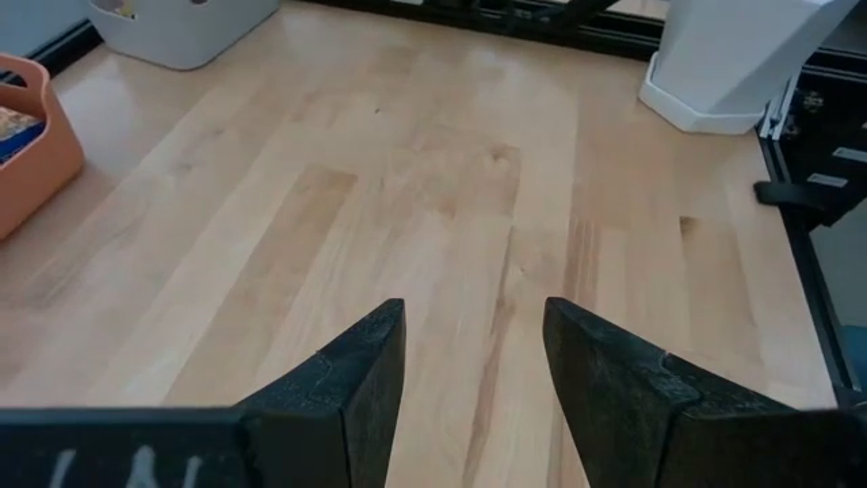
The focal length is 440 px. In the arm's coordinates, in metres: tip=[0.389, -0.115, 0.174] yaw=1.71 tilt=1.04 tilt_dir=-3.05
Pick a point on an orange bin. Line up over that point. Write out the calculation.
Orange bin: pixel (46, 163)
Where the gripper would land: (428, 479)
Error right in the picture ≈ -0.300 m
Error up in the picture ≈ 0.205 m
Picture right, in the arm's axes = (cos(yaw), sin(yaw)) = (cos(1.71), sin(1.71)) = (-0.139, 0.990)
Picture up, in the arm's axes = (-sin(yaw), cos(yaw)) = (-0.990, -0.139)
Move = error right · picture right + error up · picture up = -0.300 · (-0.139, 0.990) + 0.205 · (-0.990, -0.139) = (-0.161, -0.325) m
New position = tip + move = (0.389, -0.115) + (-0.161, -0.325) = (0.228, -0.440) m
Distance to move = √((-0.161)² + (-0.325)²) = 0.363 m
Already lined up (within 0.02 m)? 0.363 ≥ 0.02, so no
